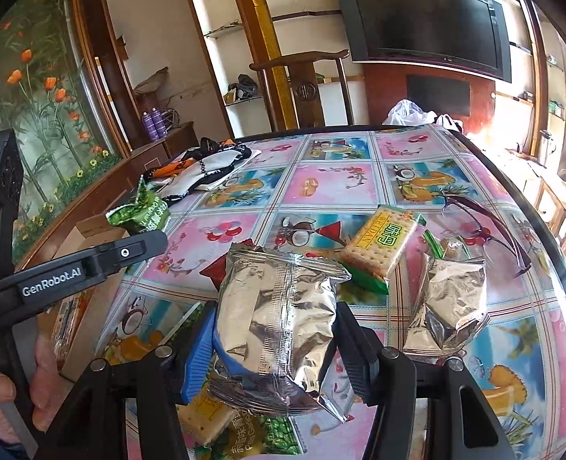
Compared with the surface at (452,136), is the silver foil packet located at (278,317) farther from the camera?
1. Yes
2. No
2
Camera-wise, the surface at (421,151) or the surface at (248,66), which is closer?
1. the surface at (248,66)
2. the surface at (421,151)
2
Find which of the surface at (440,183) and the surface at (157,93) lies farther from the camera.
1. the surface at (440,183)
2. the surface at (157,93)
2
